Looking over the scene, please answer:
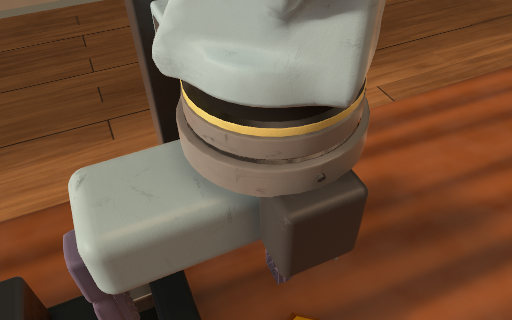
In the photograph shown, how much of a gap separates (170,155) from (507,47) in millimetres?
2514

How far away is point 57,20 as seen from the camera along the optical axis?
2.489 meters

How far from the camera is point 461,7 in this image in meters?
2.543

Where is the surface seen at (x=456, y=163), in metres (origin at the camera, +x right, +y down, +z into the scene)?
(0.228, 0.004, 0.472)

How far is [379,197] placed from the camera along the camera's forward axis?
0.438m

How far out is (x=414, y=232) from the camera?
1.329ft

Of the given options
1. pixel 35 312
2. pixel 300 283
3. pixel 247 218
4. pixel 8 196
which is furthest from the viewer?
pixel 8 196

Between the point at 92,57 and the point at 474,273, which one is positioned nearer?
the point at 474,273

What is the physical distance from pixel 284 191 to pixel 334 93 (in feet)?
0.124

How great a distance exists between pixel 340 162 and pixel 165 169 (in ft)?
0.211

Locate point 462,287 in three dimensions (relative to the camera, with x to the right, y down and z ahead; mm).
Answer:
(180, 111, 363)

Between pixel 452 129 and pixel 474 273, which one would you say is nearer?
pixel 474 273

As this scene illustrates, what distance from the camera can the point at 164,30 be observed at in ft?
0.371

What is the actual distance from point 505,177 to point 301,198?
1.362 ft

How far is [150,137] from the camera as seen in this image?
1.706 metres

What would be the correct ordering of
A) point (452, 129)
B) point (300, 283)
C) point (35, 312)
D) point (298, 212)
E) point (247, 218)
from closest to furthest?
point (298, 212) → point (247, 218) → point (35, 312) → point (300, 283) → point (452, 129)

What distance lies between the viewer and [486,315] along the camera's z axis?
1.129 feet

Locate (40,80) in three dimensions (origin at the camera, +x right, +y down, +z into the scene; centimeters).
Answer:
(-105.1, -38.8, 202.2)

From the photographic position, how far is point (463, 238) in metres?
0.399

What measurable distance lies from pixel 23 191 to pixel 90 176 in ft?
5.124

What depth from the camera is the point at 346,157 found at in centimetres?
13.4

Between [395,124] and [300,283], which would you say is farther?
[395,124]

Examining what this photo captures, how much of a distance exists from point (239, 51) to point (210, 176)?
0.046 m
